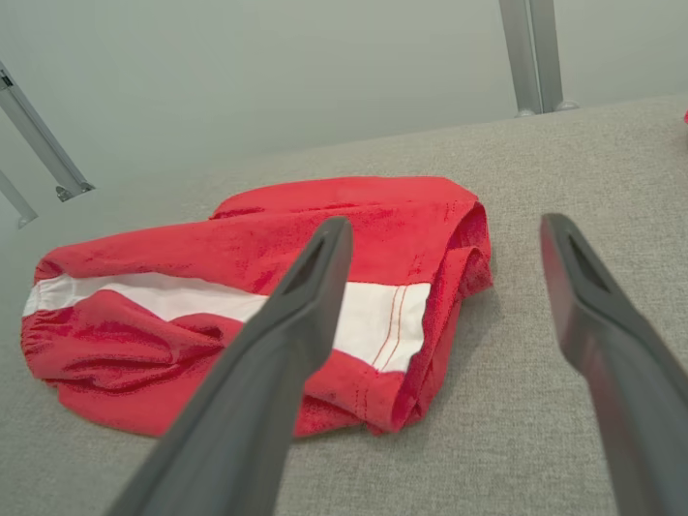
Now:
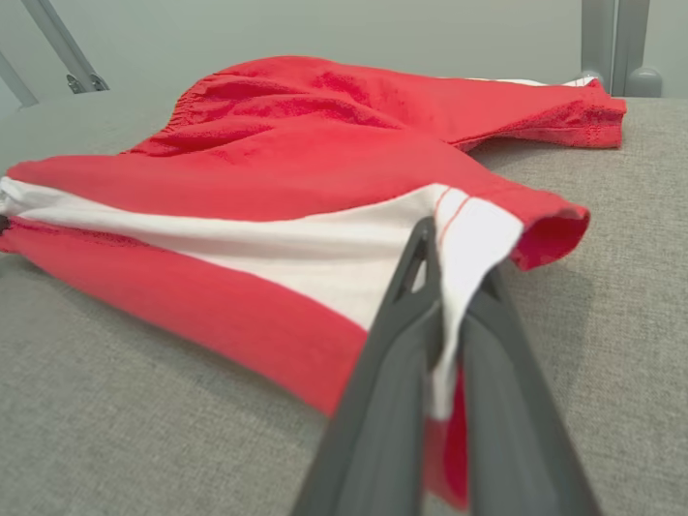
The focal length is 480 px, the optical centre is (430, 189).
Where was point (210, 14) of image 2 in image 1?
[202, 111]
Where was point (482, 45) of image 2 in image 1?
[439, 103]
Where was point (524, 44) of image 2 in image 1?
[472, 96]
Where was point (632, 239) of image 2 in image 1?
[573, 172]
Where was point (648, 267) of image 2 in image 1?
[584, 182]
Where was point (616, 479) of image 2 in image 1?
hidden
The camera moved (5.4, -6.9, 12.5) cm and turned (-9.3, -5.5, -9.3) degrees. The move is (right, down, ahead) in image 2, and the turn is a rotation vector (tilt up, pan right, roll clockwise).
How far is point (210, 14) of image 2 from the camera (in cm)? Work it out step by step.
Same point in image 1: (202, 111)
Lens distortion: small
With the camera's turn undone = (202, 111) rotated by (9.3, 5.5, 9.3) degrees = (269, 0)
Shift in x = 269 − 210 = 59 px
Pixels from centre = 269 − 430 = -161 px
Depth = (focal length × move right − pixels from centre × move ahead) / shift = (480 × 5.4 − (-161) × 12.5) / 59 = (2592 − (-2012.5)) / 59 = 4604.5 / 59 = 78.0 cm
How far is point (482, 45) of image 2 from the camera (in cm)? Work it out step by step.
Same point in image 1: (439, 103)
Lens distortion: small
With the camera's turn undone = (439, 103) rotated by (9.3, 5.5, 9.3) degrees = (508, 25)
Shift in x = 508 − 482 = 26 px
Pixels from centre = 508 − 430 = 78 px
Depth = (focal length × move right − pixels from centre × move ahead) / shift = (480 × 5.4 − 78 × 12.5) / 26 = (2592 − 975) / 26 = 1617 / 26 = 62.2 cm
